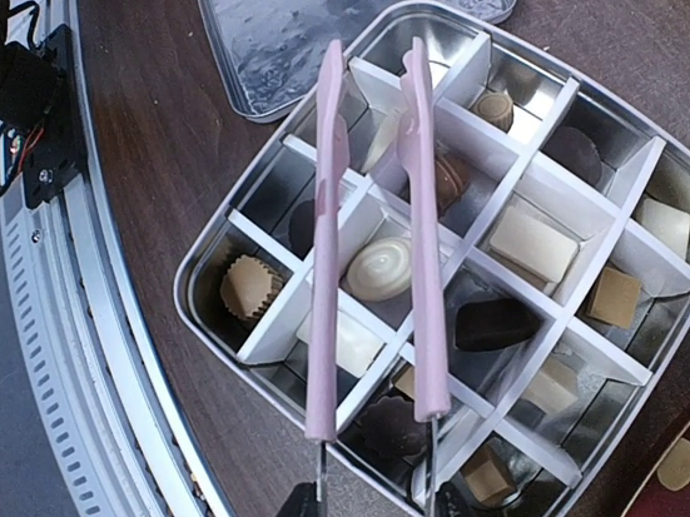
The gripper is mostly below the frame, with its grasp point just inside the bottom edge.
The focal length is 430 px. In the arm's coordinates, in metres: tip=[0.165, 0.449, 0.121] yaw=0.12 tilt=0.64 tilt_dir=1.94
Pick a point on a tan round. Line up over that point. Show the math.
Tan round: pixel (679, 467)
Going straight down, the gripper lands at: (410, 440)
Offset right in the picture ≈ 0.129 m
Offset up in the picture ≈ -0.027 m
Picture right, in the arm's axes = (cos(yaw), sin(yaw)) = (cos(0.12), sin(0.12)) = (0.993, 0.120)
Picture up, in the arm's axes = (-sin(yaw), cos(yaw)) = (-0.120, 0.993)
Move = offset right · picture right + offset up · picture up = 0.129 · (0.993, 0.120) + (-0.027) · (-0.120, 0.993) = (0.131, -0.011) m
Target = tip + move = (0.165, 0.449) + (0.131, -0.011) = (0.296, 0.438) m
Distance to move = √(0.131² + (-0.011)²) = 0.131 m
Lined up to begin with (within 0.02 m)? 0.131 ≥ 0.02, so no
